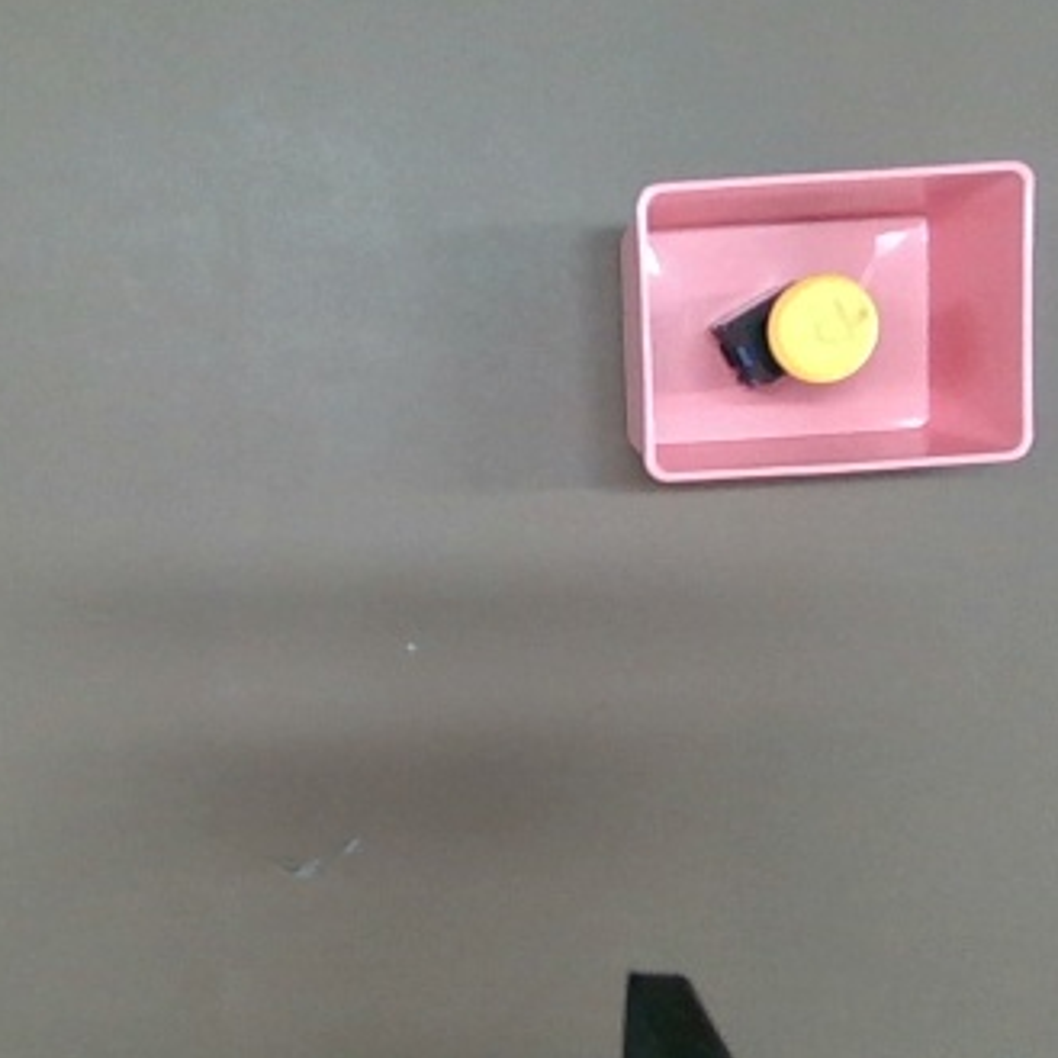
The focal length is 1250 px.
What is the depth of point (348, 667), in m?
0.55
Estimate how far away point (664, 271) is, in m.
0.52
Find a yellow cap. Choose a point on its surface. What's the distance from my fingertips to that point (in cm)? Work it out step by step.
Where the fingertips would meet: pixel (270, 1004), depth ≈ 16.4 cm
Yellow cap: pixel (828, 319), depth ≈ 44.4 cm
Forward = object depth − fingertip depth = 44.4 − 16.4 = 28.0 cm
Right of the fingertips ≈ 18.1 cm
Down from the fingertips ≈ -14.3 cm
Distance = √(forward² + right² + down²) = √(28.0² + 18.1² + (-14.3)²) = 36.3 cm
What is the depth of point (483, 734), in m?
0.55
